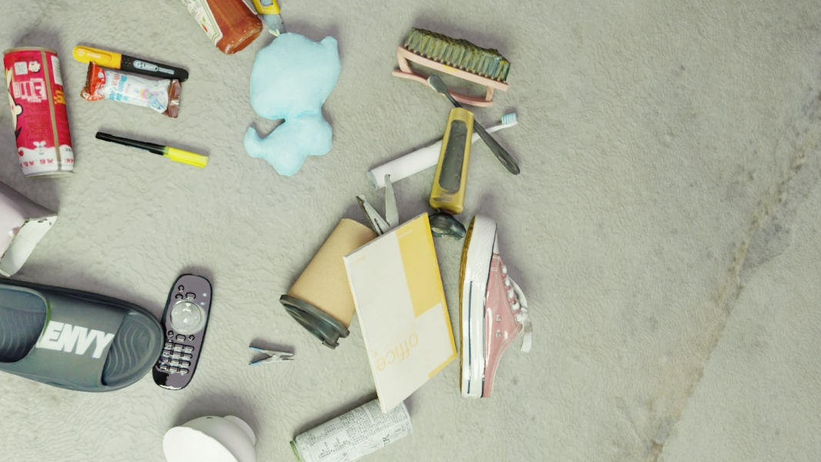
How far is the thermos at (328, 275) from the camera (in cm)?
85.2
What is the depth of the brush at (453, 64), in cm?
89.9
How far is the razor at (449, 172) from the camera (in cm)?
88.6
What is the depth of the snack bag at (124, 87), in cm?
79.9
